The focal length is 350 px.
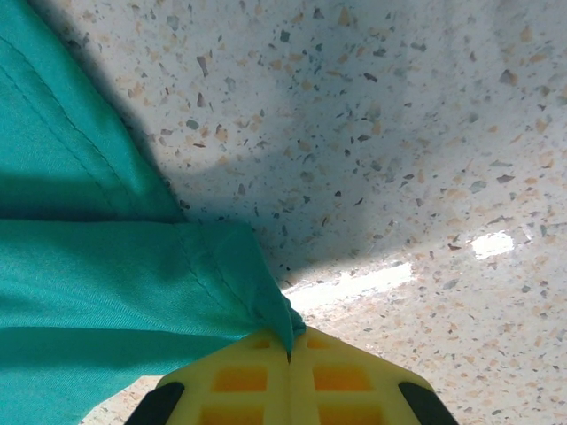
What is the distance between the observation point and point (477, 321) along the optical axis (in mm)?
107

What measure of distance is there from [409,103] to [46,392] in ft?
0.556

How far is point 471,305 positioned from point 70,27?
136 millimetres

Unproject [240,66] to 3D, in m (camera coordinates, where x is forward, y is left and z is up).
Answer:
(0.086, 0.011, 0.037)

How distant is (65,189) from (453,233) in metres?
0.116

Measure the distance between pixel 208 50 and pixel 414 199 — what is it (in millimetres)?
65

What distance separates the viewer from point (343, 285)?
0.357 ft

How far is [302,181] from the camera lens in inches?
3.78

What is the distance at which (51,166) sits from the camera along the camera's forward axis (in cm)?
10.3

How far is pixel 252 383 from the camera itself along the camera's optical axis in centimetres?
7.0

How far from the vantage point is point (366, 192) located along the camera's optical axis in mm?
95

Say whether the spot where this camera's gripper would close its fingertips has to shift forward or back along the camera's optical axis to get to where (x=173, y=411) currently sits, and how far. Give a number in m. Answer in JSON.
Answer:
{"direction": "back", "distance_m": 0.038}

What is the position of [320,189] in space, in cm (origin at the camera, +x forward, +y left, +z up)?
(9.6, -1.0, 0.7)

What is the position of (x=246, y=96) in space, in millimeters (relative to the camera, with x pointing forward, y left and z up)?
(88, 10, 30)

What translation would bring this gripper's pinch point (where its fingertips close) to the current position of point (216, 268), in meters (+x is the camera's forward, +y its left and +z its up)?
(0.013, 0.022, 0.019)

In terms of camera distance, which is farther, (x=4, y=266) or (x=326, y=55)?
(x=4, y=266)

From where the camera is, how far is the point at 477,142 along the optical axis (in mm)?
85

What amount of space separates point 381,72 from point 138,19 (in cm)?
6.1

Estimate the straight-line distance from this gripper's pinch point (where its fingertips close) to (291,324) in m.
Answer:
0.011

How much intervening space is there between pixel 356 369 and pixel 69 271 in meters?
0.087

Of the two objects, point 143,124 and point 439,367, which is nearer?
point 143,124

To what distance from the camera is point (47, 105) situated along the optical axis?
0.313 feet

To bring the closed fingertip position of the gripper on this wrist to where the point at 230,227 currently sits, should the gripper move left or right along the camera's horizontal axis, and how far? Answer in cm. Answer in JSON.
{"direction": "left", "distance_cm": 1.8}

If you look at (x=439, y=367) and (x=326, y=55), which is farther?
(x=439, y=367)

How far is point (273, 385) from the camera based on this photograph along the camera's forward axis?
62 mm
